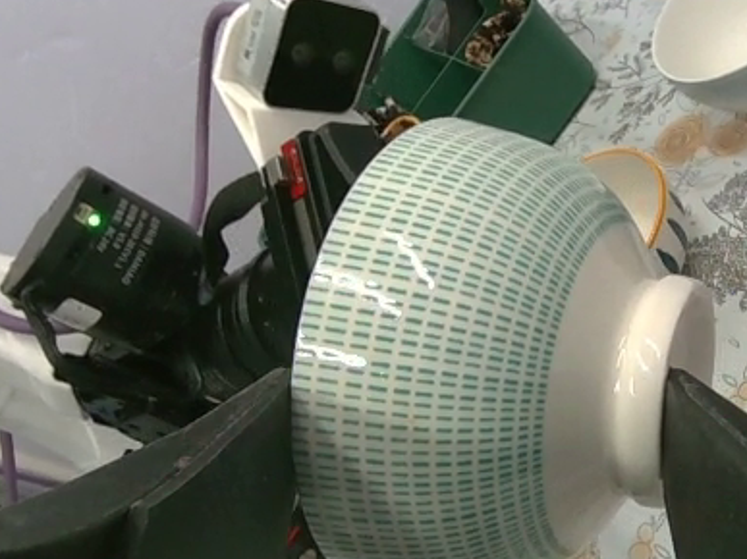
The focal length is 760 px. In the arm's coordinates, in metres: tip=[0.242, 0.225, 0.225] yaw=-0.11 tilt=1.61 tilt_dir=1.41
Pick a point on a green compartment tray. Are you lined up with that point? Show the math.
Green compartment tray: pixel (537, 81)
Going straight down, the gripper lands at: (482, 385)
Gap right in the picture ≈ -0.097 m (as if seen from straight overhead; perspective puts the point's pixel right of the landing spot)
Gap up in the picture ≈ 0.401 m
Picture right, in the arm's axes = (cos(yaw), sin(yaw)) = (cos(-0.11), sin(-0.11)) = (0.994, -0.110)
Picture up, in the arm's axes = (-sin(yaw), cos(yaw)) = (0.110, 0.994)
Move = gap right × picture right + gap up × picture up = -0.097 × (0.994, -0.110) + 0.401 × (0.110, 0.994) = (-0.052, 0.409) m
New position = tip + move = (0.242, 0.225) + (-0.052, 0.409) = (0.190, 0.634) m
Length of the move = √((-0.052)² + 0.409²) = 0.412 m
Lined up (within 0.02 m)? 0.412 ≥ 0.02, so no
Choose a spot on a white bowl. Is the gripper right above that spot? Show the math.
White bowl: pixel (744, 24)
Going straight down, the gripper lands at: (482, 385)
Gap right in the picture ≈ 0.044 m
Gap up in the picture ≈ 0.326 m
Picture right, in the arm's axes = (cos(yaw), sin(yaw)) = (cos(-0.11), sin(-0.11)) = (0.994, -0.110)
Picture up, in the arm's axes = (-sin(yaw), cos(yaw)) = (0.110, 0.994)
Move = gap right × picture right + gap up × picture up = 0.044 × (0.994, -0.110) + 0.326 × (0.110, 0.994) = (0.080, 0.319) m
New position = tip + move = (0.242, 0.225) + (0.080, 0.319) = (0.322, 0.544) m
Length of the move = √(0.080² + 0.319²) = 0.329 m
Lined up (within 0.02 m)? 0.329 ≥ 0.02, so no
